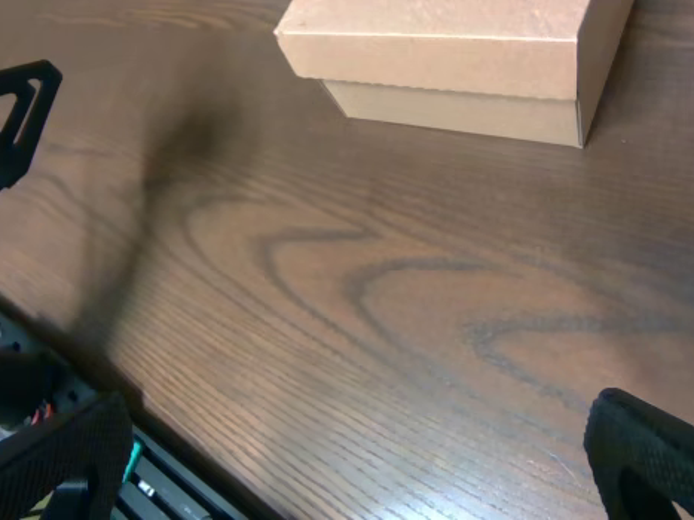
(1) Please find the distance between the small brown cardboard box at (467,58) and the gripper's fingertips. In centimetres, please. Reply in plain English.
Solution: Measured at the fingertips, my distance to the small brown cardboard box at (467,58) is 23.1 centimetres.
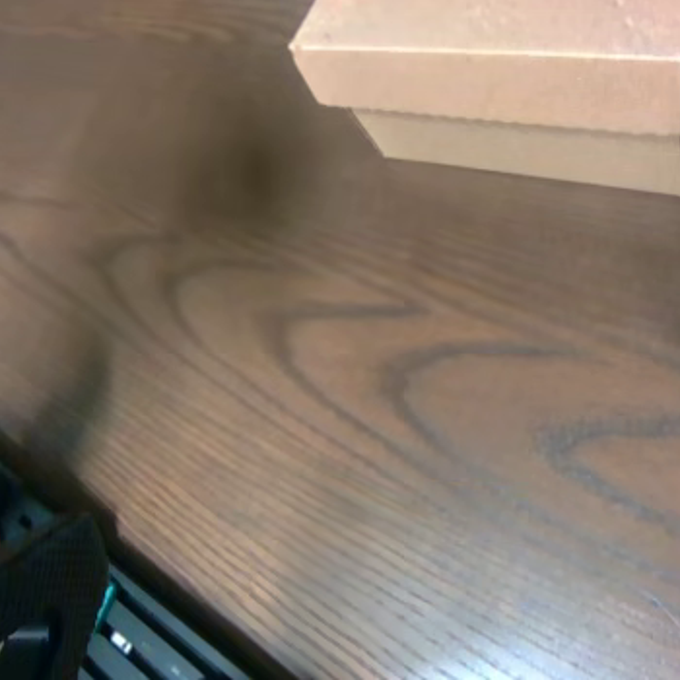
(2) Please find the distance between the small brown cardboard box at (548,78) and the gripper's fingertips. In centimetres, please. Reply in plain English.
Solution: Measured at the fingertips, my distance to the small brown cardboard box at (548,78) is 22.9 centimetres.
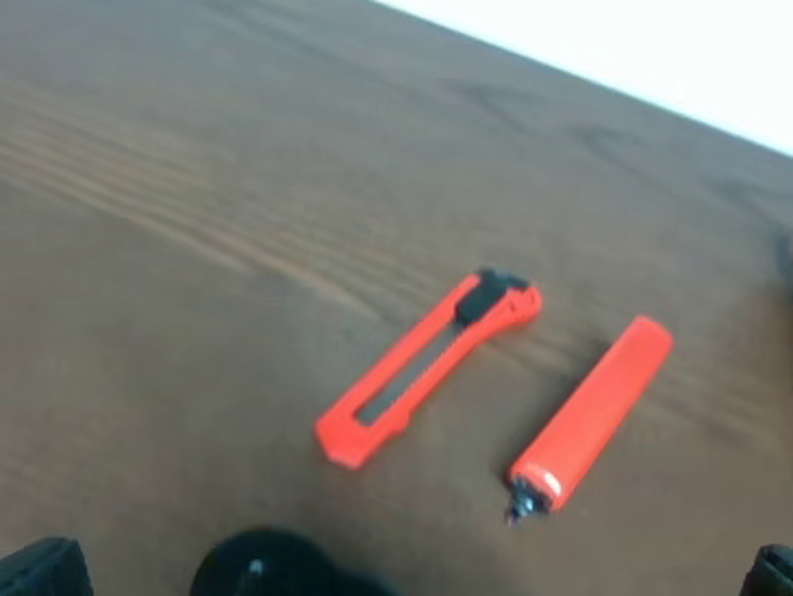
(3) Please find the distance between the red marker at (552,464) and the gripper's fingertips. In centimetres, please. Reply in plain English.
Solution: Measured at the fingertips, my distance to the red marker at (552,464) is 16.8 centimetres.
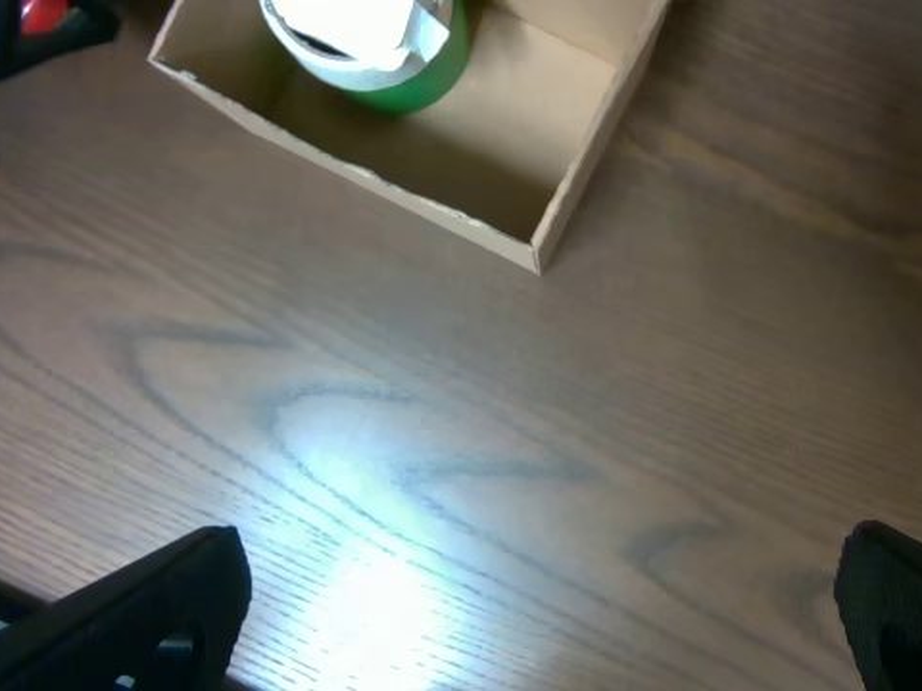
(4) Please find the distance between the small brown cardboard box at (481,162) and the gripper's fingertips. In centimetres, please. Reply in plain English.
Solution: Measured at the fingertips, my distance to the small brown cardboard box at (481,162) is 30.6 centimetres.
